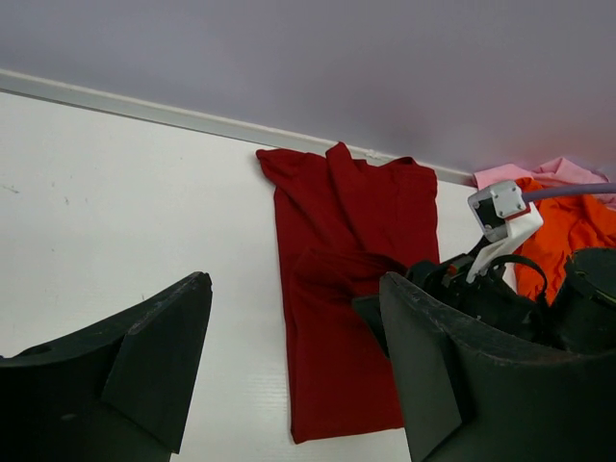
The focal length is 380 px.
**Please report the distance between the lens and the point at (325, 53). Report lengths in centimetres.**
46.4 cm.

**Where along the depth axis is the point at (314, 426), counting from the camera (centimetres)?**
Somewhere near 40.5 cm.

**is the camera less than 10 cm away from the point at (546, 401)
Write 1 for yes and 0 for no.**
1

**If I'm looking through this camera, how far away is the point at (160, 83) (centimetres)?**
It's 49.9 cm away.

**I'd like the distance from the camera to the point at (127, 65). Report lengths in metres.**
Looks like 0.474 m.

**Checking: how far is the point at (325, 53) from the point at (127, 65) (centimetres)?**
Just about 25.2 cm.

